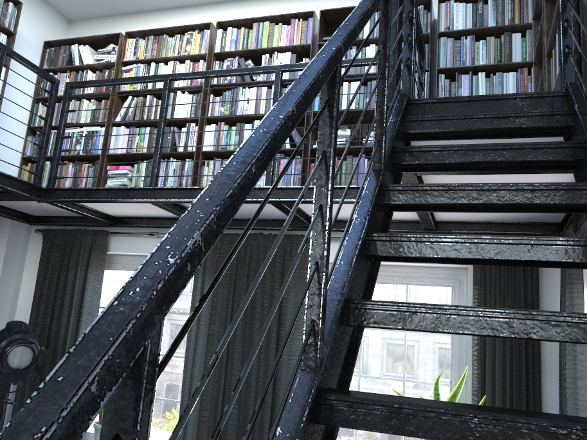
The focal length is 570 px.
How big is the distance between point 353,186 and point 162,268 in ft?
9.48

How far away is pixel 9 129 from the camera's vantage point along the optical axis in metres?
4.93

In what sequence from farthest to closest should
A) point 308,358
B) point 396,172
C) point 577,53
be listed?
point 577,53 > point 396,172 > point 308,358

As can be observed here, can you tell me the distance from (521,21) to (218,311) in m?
3.02

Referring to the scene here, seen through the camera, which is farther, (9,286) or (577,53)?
(9,286)

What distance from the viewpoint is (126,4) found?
5.25 metres

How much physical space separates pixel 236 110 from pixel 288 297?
1526 millimetres

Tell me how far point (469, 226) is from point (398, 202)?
8.44 ft

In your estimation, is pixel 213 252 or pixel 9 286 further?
pixel 9 286

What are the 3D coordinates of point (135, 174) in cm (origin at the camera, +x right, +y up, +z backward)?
(-130, 38, -467)

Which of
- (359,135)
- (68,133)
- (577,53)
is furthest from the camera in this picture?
(68,133)

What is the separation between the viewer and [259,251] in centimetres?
435

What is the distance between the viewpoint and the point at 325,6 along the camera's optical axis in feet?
15.6

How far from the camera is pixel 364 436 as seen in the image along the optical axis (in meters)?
4.08

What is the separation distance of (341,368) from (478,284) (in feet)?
9.41

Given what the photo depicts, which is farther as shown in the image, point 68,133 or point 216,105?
point 68,133

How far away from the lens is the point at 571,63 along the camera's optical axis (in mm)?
2026

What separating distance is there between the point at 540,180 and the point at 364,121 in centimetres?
170

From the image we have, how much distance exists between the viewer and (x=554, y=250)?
1.27m

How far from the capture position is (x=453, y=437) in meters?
0.91

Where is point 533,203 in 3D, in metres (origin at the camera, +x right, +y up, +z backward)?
(0.62, 0.04, -1.47)

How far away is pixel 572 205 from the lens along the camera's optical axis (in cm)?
153

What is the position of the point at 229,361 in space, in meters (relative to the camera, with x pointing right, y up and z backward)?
(-0.48, -1.05, -4.26)
